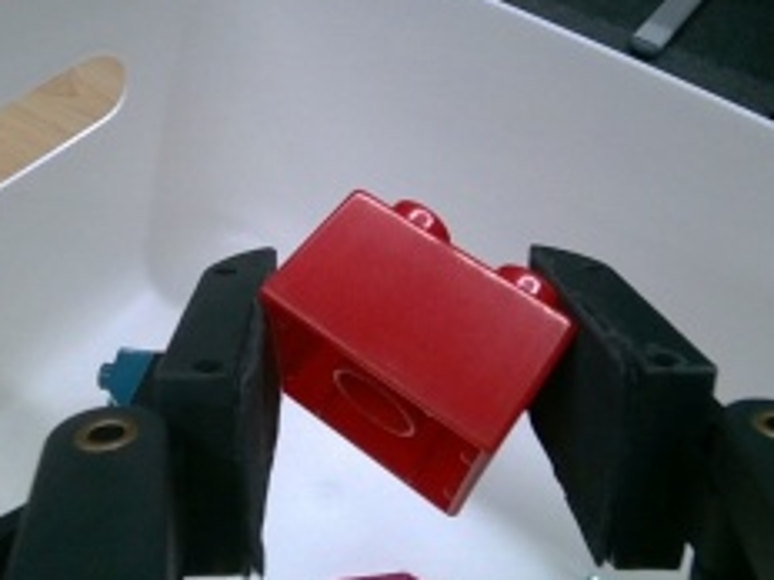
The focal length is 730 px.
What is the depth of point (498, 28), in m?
0.203
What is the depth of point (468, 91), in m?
0.219
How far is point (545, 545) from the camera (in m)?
0.251
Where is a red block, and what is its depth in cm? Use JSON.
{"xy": [418, 335], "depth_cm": 8.6}
